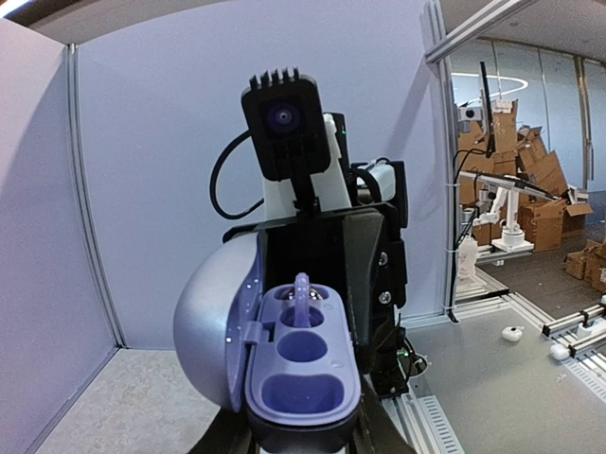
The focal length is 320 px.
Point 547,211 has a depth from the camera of 300.0 centimetres.
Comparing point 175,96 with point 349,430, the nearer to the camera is point 349,430.
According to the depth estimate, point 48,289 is 61.9 centimetres from the camera.
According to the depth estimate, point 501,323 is 75.1 centimetres from the camera.
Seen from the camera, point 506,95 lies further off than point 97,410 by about 288.8 centimetres.
